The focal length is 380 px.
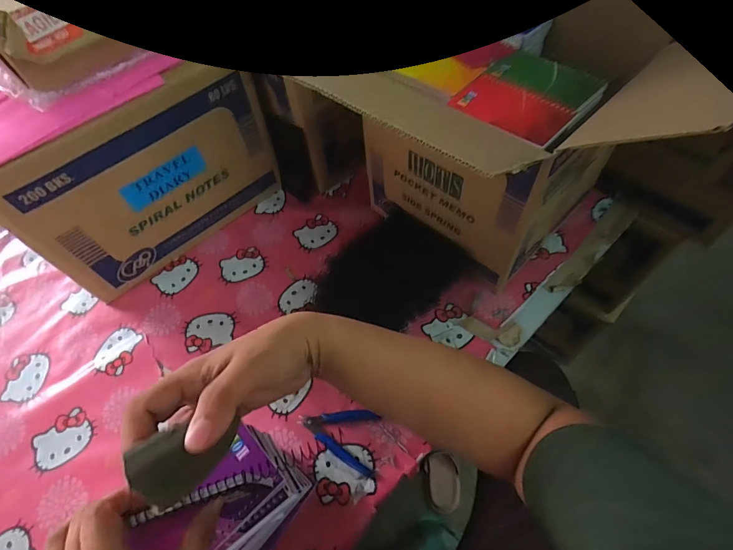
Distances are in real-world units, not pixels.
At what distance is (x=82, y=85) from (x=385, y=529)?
123.8 cm

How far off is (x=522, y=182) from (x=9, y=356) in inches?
33.33

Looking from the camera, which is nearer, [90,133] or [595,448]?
[595,448]

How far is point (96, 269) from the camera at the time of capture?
62.8 centimetres

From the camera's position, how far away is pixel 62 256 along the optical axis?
579 mm

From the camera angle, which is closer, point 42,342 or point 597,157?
point 597,157

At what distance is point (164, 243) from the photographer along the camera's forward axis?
0.695 m

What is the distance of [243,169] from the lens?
0.711 meters

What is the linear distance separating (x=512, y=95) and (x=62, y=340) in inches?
31.29

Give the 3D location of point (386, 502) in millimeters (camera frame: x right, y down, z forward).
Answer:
(58, 677, 1133)

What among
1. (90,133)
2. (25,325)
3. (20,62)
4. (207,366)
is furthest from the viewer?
(25,325)

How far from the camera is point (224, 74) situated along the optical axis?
583 mm

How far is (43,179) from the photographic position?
49.3cm

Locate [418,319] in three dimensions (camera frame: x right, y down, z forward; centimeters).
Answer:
(8.6, 7.3, 62.6)

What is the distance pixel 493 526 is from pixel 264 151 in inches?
27.91

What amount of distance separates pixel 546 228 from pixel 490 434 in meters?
0.416

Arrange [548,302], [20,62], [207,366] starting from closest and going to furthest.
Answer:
[207,366]
[20,62]
[548,302]

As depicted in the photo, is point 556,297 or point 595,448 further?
point 556,297

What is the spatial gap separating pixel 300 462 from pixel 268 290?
28.9 cm

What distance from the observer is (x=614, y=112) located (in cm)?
41.3

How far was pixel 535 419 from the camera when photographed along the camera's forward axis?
0.294 meters

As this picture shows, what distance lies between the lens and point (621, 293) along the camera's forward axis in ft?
2.831

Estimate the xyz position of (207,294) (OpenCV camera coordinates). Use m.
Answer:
(-0.286, 0.035, 0.685)
